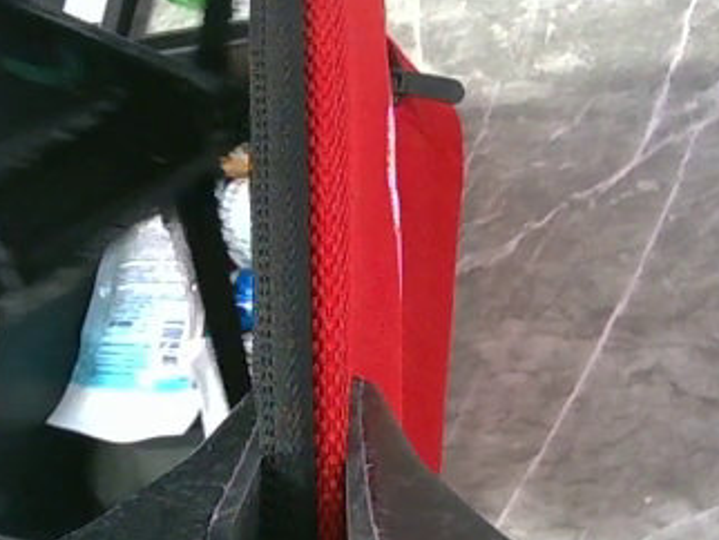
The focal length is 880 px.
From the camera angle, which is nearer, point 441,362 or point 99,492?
point 441,362

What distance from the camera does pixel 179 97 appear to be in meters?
0.198

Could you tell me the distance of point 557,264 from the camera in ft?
1.318

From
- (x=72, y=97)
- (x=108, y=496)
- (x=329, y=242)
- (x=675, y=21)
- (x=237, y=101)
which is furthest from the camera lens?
(x=108, y=496)

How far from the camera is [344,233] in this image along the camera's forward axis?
12.0cm

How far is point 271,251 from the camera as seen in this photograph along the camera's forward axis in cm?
11.7

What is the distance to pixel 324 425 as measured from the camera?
11.3 centimetres

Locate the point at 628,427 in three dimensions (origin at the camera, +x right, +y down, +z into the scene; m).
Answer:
(0.114, 0.067, 0.372)

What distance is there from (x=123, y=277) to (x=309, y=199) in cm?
39.3

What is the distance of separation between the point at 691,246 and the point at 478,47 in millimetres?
147

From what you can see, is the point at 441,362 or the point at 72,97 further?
the point at 441,362

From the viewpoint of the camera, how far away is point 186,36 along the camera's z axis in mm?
440

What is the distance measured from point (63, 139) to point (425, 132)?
0.235 m

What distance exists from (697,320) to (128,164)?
26.5 centimetres

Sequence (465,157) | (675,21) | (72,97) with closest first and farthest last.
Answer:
(72,97), (675,21), (465,157)

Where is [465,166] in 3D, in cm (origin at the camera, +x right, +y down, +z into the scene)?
(5.2, -5.1, 43.4)

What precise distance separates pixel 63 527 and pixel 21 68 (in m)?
0.326

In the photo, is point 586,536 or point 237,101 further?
point 586,536

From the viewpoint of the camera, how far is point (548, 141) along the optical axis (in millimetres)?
416

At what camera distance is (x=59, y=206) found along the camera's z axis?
18.1cm

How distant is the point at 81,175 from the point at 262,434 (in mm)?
93

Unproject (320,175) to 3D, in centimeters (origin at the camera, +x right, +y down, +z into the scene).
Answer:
(-0.5, -1.3, 11.8)

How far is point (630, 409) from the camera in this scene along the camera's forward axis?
1.224 feet
